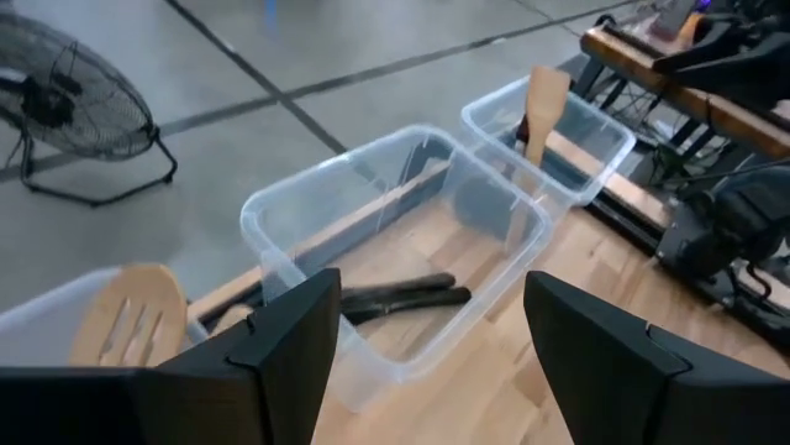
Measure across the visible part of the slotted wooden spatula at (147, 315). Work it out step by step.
Real size ~ 6.0 cm
Endpoints: (85, 315), (187, 315)
Size in the image = 187 - 85 = 102 px
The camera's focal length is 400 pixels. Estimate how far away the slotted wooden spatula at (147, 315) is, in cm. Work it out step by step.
Distance = focal length * real size / size in the image = 400 * 6.0 / 102 = 23.5 cm
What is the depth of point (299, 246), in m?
0.441
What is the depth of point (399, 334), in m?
0.444
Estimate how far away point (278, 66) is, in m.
2.396
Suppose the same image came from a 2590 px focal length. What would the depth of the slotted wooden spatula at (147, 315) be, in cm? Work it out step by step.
Distance = focal length * real size / size in the image = 2590 * 6.0 / 102 = 152.4 cm
